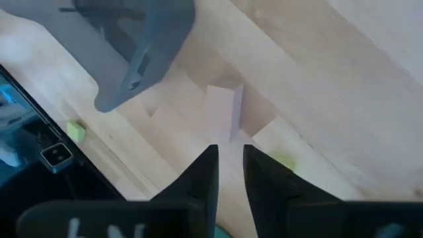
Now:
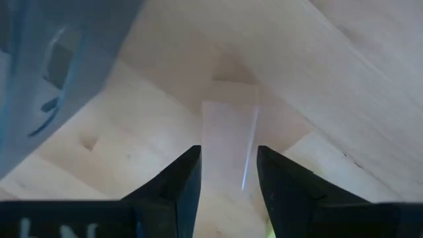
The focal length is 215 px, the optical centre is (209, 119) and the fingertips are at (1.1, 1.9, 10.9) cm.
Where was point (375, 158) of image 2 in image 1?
[321, 141]
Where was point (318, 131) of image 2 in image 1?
[281, 115]
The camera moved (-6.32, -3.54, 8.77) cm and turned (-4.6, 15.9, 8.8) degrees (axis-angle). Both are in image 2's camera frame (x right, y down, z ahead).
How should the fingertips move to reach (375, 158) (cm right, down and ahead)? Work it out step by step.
In image 1: (321, 141)
Lens distortion: small
Corrected for the turn = (321, 141) rotated by (4.6, -15.9, -8.8) degrees = (254, 111)
Parallax in x = 254 − 375 = -121 px
Pixels from centre = 254 − 209 = 45 px
Depth = (focal length × move right − pixels from centre × move ahead) ÷ parallax = (215 × (-6.32) − 45 × 8.77) ÷ (-121) = (-1358.8 − 394.65) ÷ (-121) = -1753.45 ÷ (-121) = 14.5 cm
Right of the camera ≈ 11.4 cm
Down from the camera ≈ 2.7 cm
From the fingertips = (right, down, depth) − fingertips = (11.4, 2.7, 14.5) − (1.1, 1.9, 10.9) = (10.3, 0.8, 3.6) cm
Would closing now pinch that exact spot? no
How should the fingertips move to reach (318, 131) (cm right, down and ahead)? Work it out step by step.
In image 1: (281, 115)
Lens distortion: small
Corrected for the turn = (281, 115) rotated by (4.6, -15.9, -8.8) degrees = (217, 92)
Parallax in x = 217 − 318 = -101 px
Pixels from centre = 217 − 209 = 8 px
Depth = (focal length × move right − pixels from centre × move ahead) ÷ parallax = (215 × (-6.32) − 8 × 8.77) ÷ (-101) = (-1358.8 − 70.16) ÷ (-101) = -1428.96 ÷ (-101) = 14.1 cm
Right of the camera = (x − centre x) × depth ÷ focal length = (318 − 209) × 14.1 ÷ 215 = 7.1 cm
Down from the camera = (y − centre y) × depth ÷ focal length = (131 − 119) × 14.1 ÷ 215 = 0.8 cm
From the fingertips = (right, down, depth) − fingertips = (7.1, 0.8, 14.1) − (1.1, 1.9, 10.9) = (6.0, -1.1, 3.2) cm
Would closing now pinch that exact spot? no
